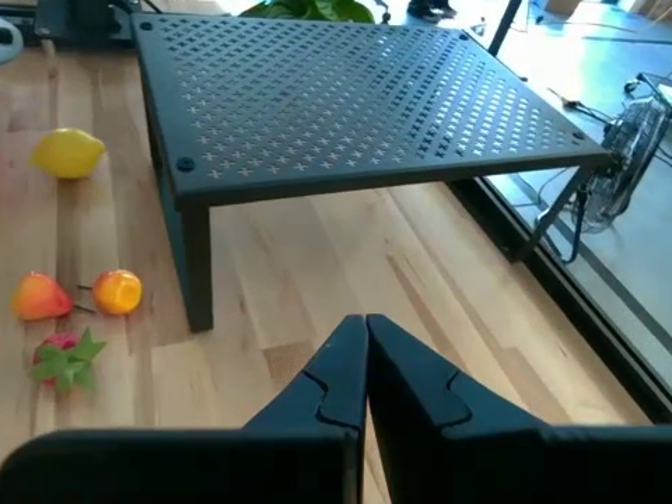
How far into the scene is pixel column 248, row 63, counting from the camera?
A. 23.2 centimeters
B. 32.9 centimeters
B. 32.9 centimeters
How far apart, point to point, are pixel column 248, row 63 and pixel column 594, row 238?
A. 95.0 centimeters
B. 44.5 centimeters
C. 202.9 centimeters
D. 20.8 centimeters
C. 202.9 centimeters
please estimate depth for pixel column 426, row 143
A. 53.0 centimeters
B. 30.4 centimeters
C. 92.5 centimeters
B. 30.4 centimeters
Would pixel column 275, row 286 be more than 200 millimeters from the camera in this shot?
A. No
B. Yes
B. Yes
